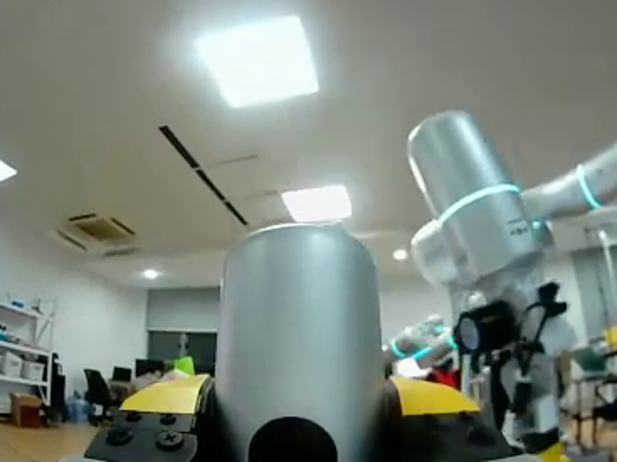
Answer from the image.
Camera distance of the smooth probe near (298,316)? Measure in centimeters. The depth is 8.7 centimeters.
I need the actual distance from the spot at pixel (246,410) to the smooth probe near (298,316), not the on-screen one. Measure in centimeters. 2.7 centimeters or so.
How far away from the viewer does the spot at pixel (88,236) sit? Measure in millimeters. Approximately 4012 millimeters.
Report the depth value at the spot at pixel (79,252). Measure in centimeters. Maybe 444.4 centimeters.
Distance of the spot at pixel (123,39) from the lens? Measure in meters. It's about 1.647 meters away.
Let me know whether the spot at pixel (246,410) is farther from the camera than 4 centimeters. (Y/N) Y.
